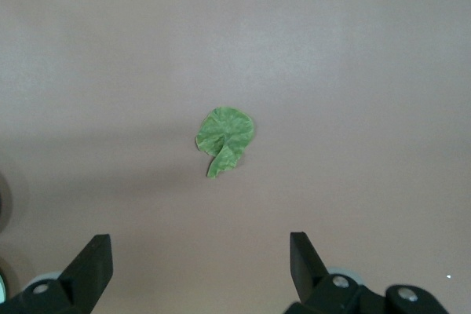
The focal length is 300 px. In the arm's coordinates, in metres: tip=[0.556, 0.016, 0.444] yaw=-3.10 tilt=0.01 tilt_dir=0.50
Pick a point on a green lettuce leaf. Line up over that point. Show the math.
Green lettuce leaf: pixel (228, 129)
Spot straight below the gripper: (215, 130)
Gap right in the picture ~ 0.024 m
Gap up in the picture ~ 0.000 m
Picture right, in the arm's axes = (cos(yaw), sin(yaw)) = (cos(-3.10), sin(-3.10)) = (-0.999, -0.042)
Picture up, in the arm's axes = (-sin(yaw), cos(yaw)) = (0.042, -0.999)
Move = gap right * picture right + gap up * picture up = 0.024 * (-0.999, -0.042) + 0.000 * (0.042, -0.999) = (-0.024, -0.001) m
Target = tip + move = (0.556, 0.016) + (-0.024, -0.001) = (0.532, 0.015) m
Length of the move = sqrt((-0.024)**2 + (-0.001)**2) = 0.024 m
Already lined up (within 0.02 m)? 0.024 >= 0.02, so no
